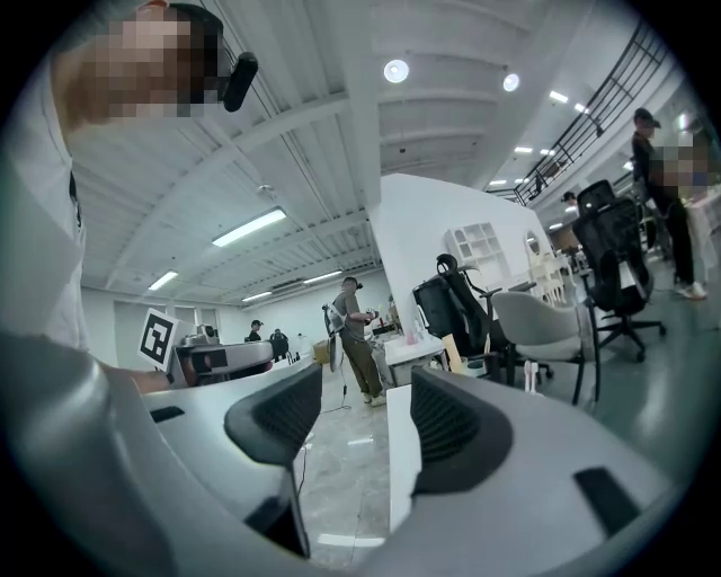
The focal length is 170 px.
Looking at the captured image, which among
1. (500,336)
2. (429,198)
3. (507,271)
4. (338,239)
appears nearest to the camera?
(500,336)

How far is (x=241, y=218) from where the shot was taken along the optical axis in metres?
2.02

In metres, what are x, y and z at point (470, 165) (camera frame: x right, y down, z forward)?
(4.347, -4.772, 5.232)

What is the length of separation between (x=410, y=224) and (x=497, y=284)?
73.75 inches

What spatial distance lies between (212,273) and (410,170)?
675.9 cm

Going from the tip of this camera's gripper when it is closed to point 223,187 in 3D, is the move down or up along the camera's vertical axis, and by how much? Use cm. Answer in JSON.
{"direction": "up", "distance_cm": 114.7}

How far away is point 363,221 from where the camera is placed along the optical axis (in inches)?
108.45

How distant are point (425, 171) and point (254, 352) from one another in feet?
23.42

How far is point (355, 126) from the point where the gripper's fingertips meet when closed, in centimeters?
168.5

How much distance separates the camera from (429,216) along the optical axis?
9.544ft

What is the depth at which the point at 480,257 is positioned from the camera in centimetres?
258.4

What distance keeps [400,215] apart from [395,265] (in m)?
1.32

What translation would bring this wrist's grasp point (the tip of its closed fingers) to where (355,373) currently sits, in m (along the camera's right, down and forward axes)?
(-0.064, 1.099, 1.955)

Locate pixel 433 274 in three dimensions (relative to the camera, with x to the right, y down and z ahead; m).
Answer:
(1.211, -0.179, 2.717)

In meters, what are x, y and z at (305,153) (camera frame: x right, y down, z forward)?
(-0.574, -1.372, 1.471)

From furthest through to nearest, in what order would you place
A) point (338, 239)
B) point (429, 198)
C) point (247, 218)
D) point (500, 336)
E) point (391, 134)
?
point (391, 134) → point (338, 239) → point (429, 198) → point (247, 218) → point (500, 336)

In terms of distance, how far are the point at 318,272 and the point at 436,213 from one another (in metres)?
3.08

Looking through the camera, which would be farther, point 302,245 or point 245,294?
point 245,294

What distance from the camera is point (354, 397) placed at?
2258 mm

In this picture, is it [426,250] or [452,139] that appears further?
[452,139]

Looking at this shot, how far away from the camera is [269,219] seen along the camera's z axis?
5.949 ft

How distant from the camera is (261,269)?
3.86 m

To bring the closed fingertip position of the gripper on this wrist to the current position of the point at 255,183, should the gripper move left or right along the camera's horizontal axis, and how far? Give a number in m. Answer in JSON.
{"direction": "left", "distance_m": 1.195}

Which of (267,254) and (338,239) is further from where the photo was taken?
(338,239)

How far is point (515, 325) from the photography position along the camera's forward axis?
59.1cm

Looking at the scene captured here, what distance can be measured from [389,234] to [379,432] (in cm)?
229.3

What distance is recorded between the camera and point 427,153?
4.80 m
